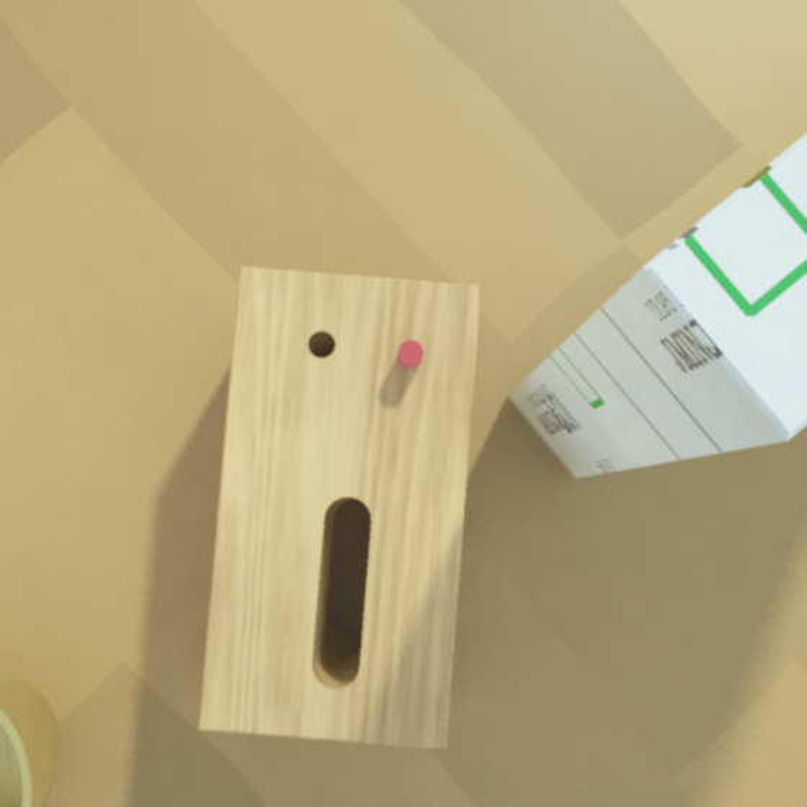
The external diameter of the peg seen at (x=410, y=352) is 0.2 in.
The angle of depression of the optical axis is 85 degrees.
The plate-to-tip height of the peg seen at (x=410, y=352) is 0.4 in.
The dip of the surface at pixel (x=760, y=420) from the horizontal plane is 89 degrees.
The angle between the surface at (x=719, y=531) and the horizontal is 0 degrees.
